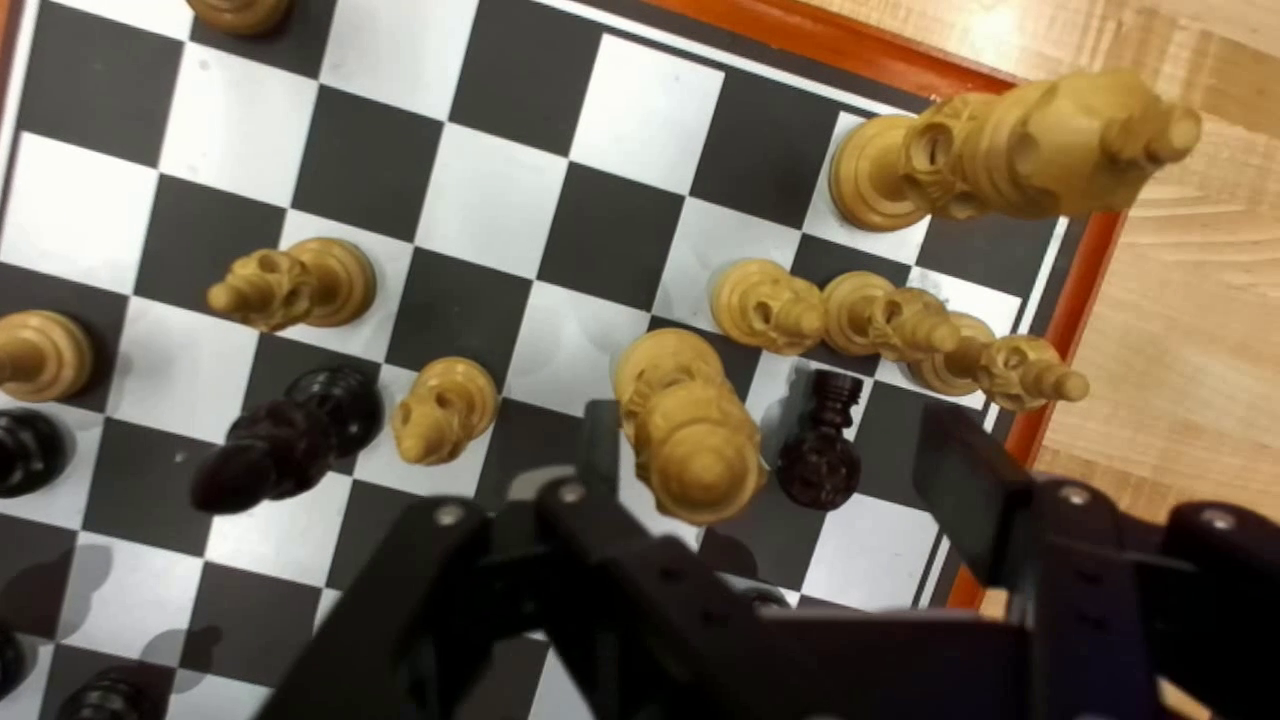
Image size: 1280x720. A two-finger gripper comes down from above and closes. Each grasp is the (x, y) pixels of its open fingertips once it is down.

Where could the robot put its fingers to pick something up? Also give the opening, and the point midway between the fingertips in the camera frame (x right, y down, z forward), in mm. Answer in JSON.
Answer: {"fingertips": [[187, 531], [363, 384]], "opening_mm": 59, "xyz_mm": [-92, 24, 185]}

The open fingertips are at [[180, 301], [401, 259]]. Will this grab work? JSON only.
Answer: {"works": true}

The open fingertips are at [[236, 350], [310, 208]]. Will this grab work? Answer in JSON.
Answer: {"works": true}

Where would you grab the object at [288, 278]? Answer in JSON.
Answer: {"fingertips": [[282, 210], [305, 363]]}

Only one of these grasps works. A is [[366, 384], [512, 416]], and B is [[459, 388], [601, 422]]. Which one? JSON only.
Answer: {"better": "A", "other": "finger_hits_object"}

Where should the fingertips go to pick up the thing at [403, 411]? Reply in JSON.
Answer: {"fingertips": [[423, 300], [447, 528]]}

